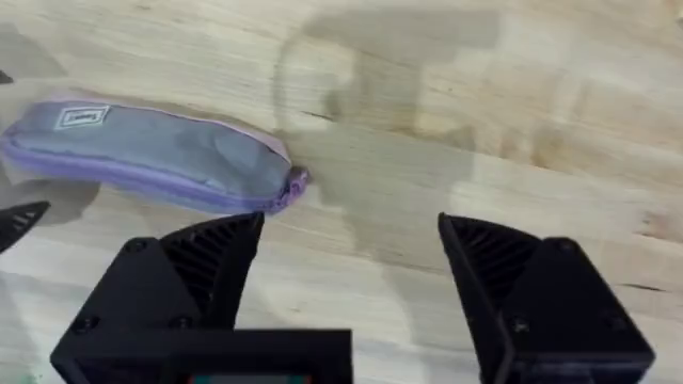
What's the camera's distance to the spot at (115,57)? Measure in cm.
Answer:
34.4
For the log: distance between the spot at (64,274) and the spot at (427,73)? Measure in cm.
Answer:
41.5
What's the distance from my viewpoint to the spot at (372,217)? Measure in cm.
Answer:
39.8
distance camera the spot at (322,88)
Measure in cm.
Answer:
36.1
